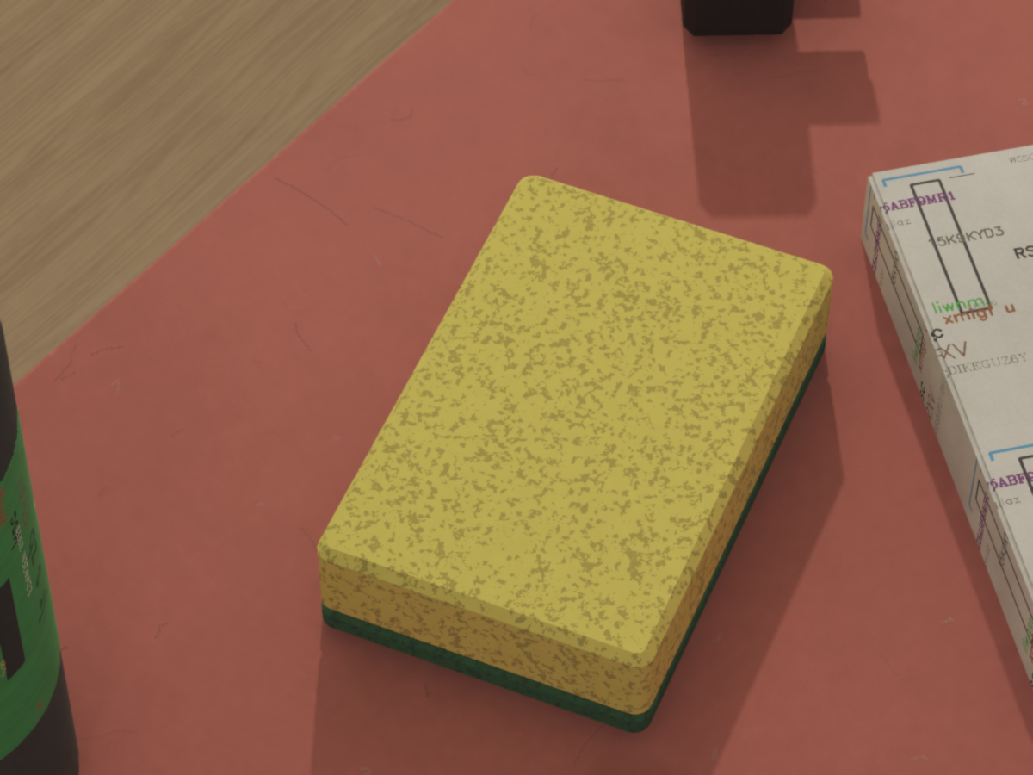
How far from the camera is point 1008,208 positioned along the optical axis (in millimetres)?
797

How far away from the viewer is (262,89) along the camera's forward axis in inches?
81.98

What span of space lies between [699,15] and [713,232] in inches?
3.27

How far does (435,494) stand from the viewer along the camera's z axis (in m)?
0.741

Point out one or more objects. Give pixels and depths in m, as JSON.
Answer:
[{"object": "sponge", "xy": [577, 452], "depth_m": 0.748}]

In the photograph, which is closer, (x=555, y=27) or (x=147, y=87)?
(x=555, y=27)

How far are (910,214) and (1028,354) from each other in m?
0.046

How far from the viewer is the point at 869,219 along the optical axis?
2.659 ft

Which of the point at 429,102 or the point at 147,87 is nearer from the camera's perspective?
the point at 429,102

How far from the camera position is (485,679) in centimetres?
74.4

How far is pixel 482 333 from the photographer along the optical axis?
76.8 centimetres

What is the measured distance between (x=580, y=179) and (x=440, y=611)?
0.142 m

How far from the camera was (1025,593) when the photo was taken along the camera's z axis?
0.737 metres

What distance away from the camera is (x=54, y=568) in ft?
2.504

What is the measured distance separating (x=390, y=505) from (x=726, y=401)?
76 mm

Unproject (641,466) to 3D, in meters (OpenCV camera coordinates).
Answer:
(0.026, 0.017, 0.746)

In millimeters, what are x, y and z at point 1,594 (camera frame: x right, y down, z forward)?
(-95, 38, 653)

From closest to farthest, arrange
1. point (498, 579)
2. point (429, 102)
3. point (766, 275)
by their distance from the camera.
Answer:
point (498, 579) → point (766, 275) → point (429, 102)
